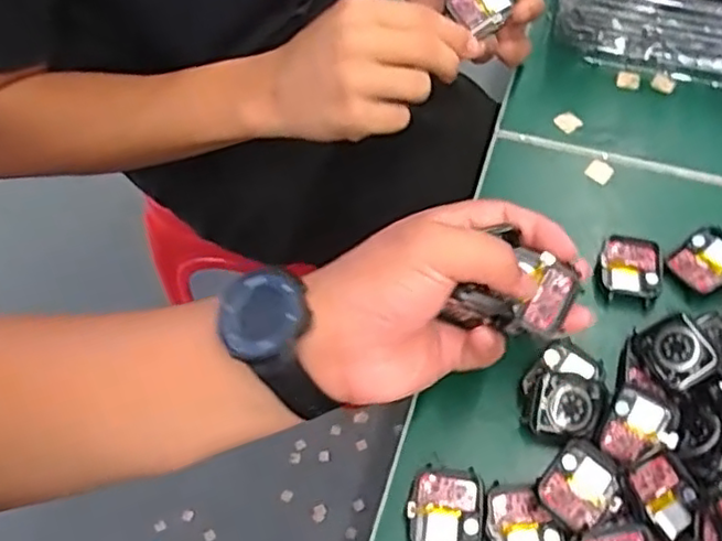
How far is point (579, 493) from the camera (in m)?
0.353
